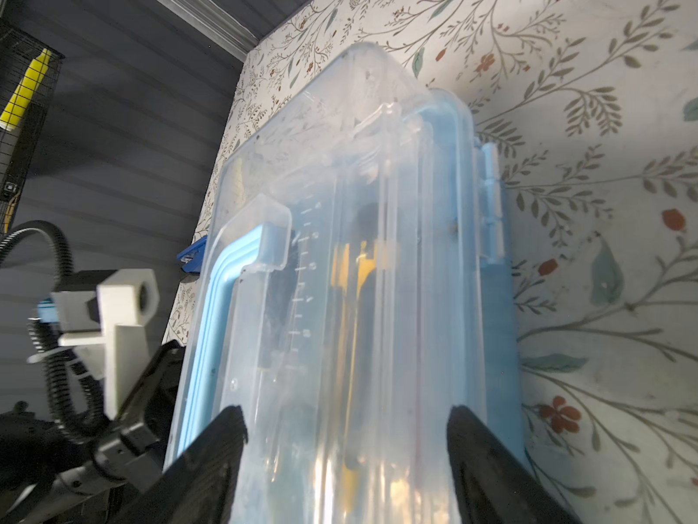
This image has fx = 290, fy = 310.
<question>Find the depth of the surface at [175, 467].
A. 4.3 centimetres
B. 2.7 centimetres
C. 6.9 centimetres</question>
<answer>C.</answer>
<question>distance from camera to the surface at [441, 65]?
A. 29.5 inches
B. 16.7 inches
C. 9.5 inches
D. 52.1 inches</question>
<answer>C.</answer>
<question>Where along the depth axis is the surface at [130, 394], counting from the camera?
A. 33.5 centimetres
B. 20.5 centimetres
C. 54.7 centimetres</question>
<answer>B.</answer>
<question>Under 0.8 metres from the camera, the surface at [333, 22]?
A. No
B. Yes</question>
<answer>B.</answer>
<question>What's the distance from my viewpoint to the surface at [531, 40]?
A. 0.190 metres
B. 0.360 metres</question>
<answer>A.</answer>
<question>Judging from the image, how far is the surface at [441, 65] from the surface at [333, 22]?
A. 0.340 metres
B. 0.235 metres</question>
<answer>B.</answer>
